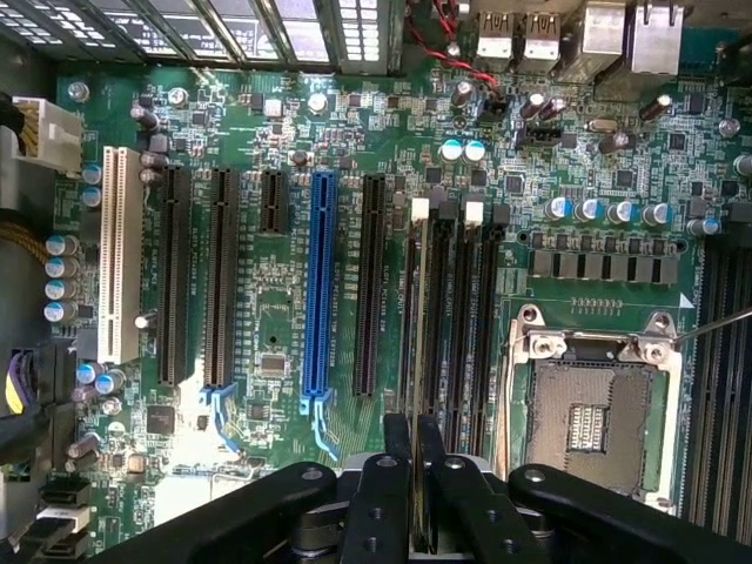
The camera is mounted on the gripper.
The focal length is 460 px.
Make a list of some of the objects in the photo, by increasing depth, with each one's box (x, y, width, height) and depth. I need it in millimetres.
- white power connector: [13, 96, 70, 80]; 173 mm
- green motherboard: [58, 66, 694, 485]; 192 mm
- black cable connector: [40, 477, 52, 31]; 194 mm

